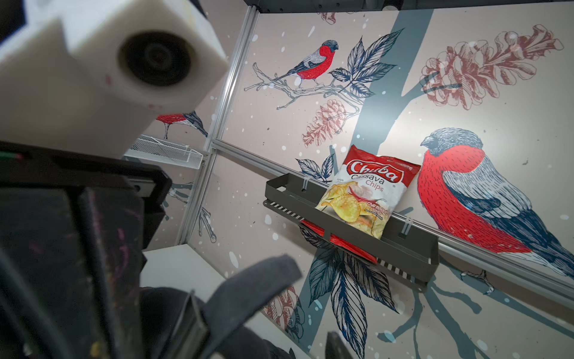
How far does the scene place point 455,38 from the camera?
1.665 ft

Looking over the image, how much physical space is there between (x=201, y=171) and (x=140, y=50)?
2.814 ft

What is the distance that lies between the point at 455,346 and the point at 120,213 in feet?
2.256

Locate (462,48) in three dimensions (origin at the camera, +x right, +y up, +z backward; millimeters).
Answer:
(433, 299, -500)

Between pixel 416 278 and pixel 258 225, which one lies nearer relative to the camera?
pixel 416 278

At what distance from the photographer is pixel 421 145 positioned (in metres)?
0.526

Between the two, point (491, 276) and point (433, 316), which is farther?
point (433, 316)

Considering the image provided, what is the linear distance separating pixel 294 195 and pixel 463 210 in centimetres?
41.9

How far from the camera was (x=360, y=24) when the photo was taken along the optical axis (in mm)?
625

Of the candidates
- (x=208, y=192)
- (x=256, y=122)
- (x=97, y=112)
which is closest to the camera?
(x=97, y=112)

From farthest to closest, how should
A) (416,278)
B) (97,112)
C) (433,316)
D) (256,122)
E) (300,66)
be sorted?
(256,122)
(300,66)
(433,316)
(416,278)
(97,112)

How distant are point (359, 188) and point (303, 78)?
429 mm

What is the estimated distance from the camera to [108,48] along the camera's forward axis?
51 millimetres

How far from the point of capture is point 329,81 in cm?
66.1

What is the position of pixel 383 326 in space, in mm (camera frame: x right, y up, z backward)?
(253, -367, -532)

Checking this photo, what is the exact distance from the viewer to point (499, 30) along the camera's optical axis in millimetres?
468

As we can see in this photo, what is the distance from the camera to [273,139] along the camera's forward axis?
0.743 metres

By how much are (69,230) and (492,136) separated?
2.209 feet

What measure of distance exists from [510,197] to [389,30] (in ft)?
1.634

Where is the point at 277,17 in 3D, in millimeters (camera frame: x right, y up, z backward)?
(-40, 572, -771)

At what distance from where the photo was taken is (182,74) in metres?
0.069

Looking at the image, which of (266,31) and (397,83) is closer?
(397,83)

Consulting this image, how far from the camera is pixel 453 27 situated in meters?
0.512
